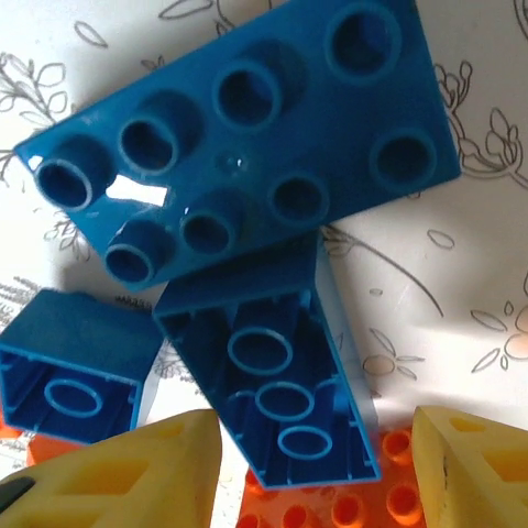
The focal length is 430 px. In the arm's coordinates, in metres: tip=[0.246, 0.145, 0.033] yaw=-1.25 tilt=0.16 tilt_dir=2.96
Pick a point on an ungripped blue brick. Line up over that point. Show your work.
Ungripped blue brick: at (286, 385)
Spot straight below the gripper: (317, 414)
Gap right in the picture ≈ -0.006 m
Gap up in the picture ≈ 0.010 m
Picture right, in the arm's axes = (cos(yaw), sin(yaw)) = (cos(-1.25), sin(-1.25)) = (0.315, -0.949)
Picture up, in the arm's axes = (-sin(yaw), cos(yaw)) = (0.949, 0.315)
Move = gap right × picture right + gap up × picture up = -0.006 × (0.315, -0.949) + 0.010 × (0.949, 0.315) = (0.008, 0.009) m
Goal = tip + move = (0.246, 0.145) + (0.008, 0.009) = (0.254, 0.154) m
Distance to move = √(0.008² + 0.009²) = 0.012 m
Lined up before the move (within 0.02 m)? 0.012 < 0.02, so yes
